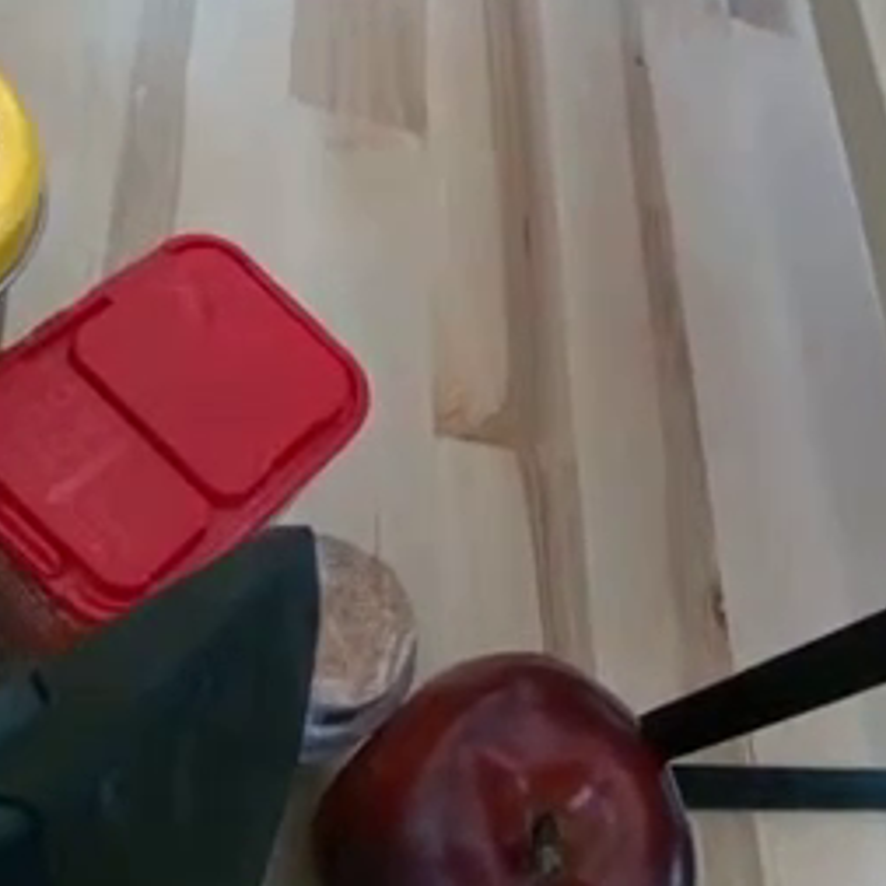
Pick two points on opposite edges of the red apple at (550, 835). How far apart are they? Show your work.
Physical size ≈ 6.6 cm
Opposite edges: (316, 835), (691, 835)
Size in pixels = 691 - 316 = 375 px
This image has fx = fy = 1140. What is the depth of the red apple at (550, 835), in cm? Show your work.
Depth = focal length × physical size / size in pixels = 1140 × 6.6 / 375 = 20.1 cm
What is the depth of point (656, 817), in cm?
20.0
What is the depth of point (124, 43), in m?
0.310
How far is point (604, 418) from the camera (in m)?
0.329
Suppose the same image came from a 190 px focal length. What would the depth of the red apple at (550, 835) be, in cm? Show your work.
Depth = focal length × physical size / size in pixels = 190 × 6.6 / 375 = 3.3 cm
